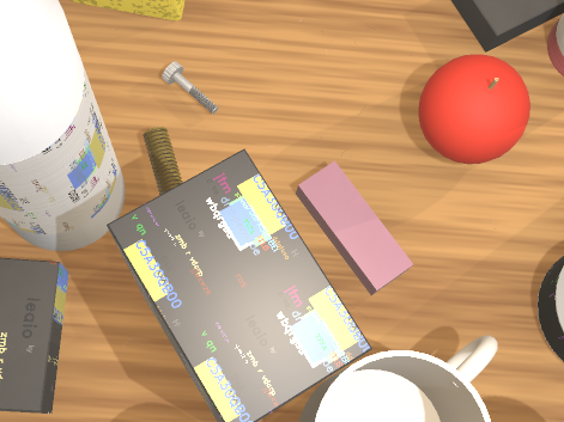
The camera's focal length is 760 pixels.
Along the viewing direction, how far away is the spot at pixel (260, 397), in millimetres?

281 mm.

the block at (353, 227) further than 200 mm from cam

Yes.

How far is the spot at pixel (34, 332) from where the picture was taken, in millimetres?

420 mm.

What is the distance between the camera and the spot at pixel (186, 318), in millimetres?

288 mm.

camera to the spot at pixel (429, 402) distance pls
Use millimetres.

451 mm.

